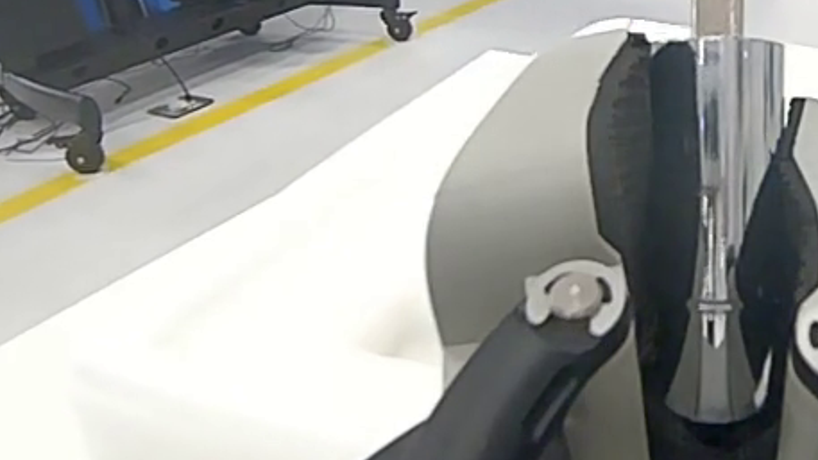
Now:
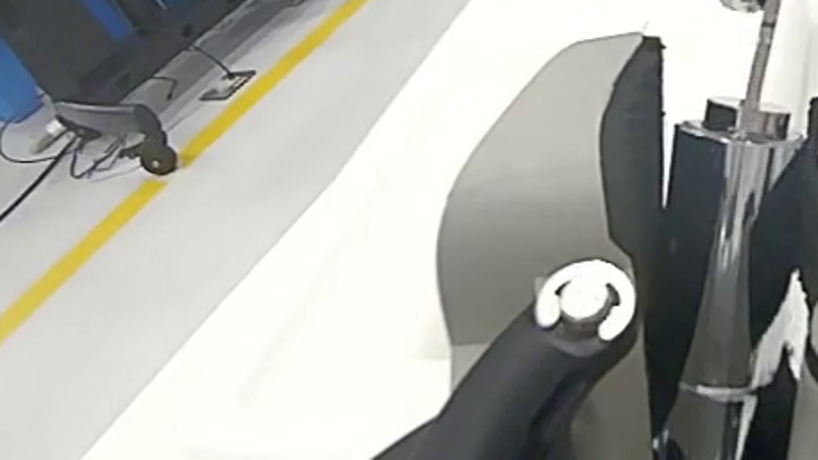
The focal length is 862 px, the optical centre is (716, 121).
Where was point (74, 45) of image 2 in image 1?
[45, 23]
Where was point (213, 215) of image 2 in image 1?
[117, 227]
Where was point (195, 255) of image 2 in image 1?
[86, 262]
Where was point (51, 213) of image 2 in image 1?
out of view
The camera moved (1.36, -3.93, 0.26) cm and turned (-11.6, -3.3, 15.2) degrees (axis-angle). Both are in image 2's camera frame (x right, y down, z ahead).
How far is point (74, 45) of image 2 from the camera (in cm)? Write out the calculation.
Match in image 1: (45, 23)
Lens distortion: too large to triangulate
Estimated depth ≈ 195.6 cm
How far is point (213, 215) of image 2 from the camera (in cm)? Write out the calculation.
Match in image 1: (117, 227)
Lens distortion: too large to triangulate
Estimated depth ≈ 171.7 cm
